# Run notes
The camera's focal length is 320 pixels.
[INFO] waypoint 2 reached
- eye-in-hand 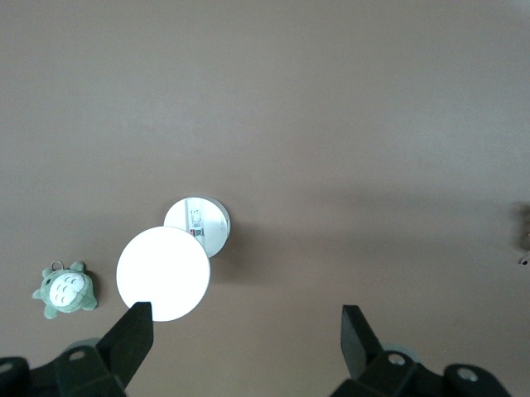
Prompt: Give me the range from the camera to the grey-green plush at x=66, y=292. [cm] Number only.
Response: 57.9

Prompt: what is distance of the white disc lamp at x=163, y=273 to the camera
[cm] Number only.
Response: 40.2

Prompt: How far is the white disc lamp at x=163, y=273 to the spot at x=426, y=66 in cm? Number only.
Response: 55.2

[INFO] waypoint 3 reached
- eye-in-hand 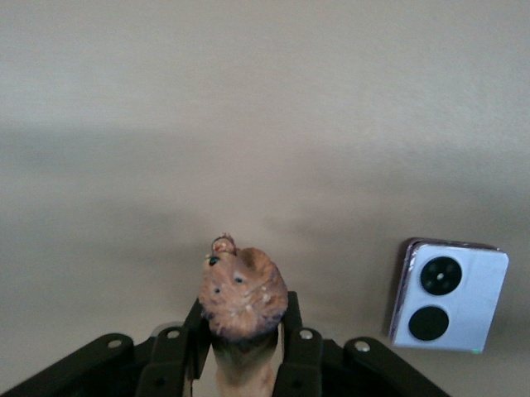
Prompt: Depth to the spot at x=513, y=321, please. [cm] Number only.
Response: 26.1

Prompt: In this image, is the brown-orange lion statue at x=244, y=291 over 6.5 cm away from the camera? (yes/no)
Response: yes

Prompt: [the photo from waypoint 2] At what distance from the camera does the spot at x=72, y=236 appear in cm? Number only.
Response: 62.7

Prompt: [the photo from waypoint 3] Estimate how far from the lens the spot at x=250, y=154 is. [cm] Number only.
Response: 22.5

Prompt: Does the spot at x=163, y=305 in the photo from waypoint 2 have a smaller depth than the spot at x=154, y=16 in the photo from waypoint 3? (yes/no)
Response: no

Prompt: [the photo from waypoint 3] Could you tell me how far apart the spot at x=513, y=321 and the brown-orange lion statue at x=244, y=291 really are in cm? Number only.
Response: 26.5

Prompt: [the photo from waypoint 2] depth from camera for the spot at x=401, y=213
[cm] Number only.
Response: 60.4

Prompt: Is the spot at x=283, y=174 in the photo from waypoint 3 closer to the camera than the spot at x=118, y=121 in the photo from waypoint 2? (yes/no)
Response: yes

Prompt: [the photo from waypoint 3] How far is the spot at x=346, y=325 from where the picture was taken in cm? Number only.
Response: 25.7

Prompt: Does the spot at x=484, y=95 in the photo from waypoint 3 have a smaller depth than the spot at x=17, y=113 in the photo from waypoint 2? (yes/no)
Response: yes

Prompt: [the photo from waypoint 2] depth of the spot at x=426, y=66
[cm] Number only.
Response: 56.3

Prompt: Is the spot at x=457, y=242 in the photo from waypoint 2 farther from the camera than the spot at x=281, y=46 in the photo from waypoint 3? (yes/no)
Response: yes

